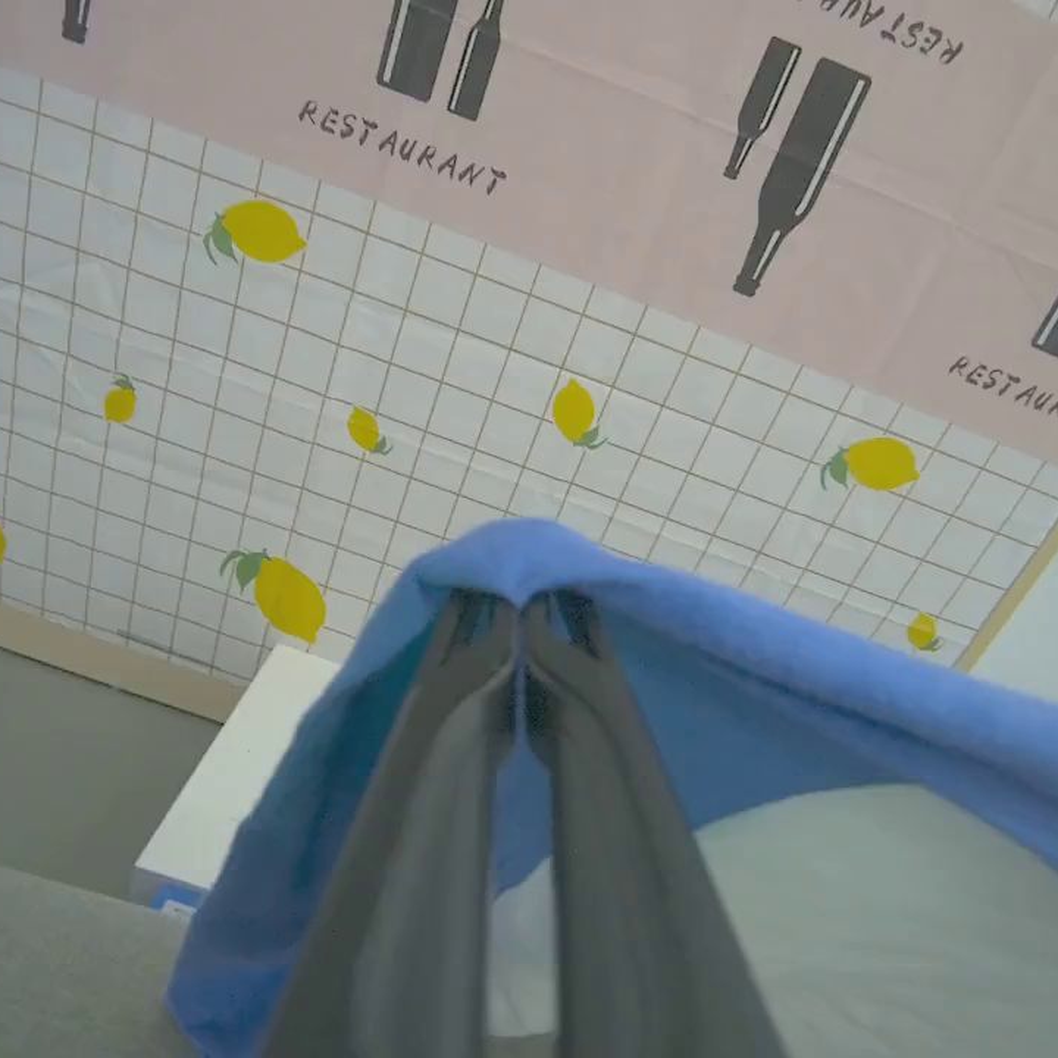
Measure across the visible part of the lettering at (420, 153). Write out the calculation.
Real size ≈ 17.5 cm
Edge pixels: (300, 108), (500, 183)
Apparent size = √((500 − 300)² + (183 − 108)²) = 214 px
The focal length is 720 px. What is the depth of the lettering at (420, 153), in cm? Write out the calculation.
Depth = focal length × real size / apparent size = 720 × 17.5 / 214 = 58.9 cm
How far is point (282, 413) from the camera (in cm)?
69.6
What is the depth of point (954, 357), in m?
0.629
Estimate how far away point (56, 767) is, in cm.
74.0
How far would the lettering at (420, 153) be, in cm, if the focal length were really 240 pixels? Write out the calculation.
Depth = focal length × real size / apparent size = 240 × 17.5 / 214 = 19.6 cm
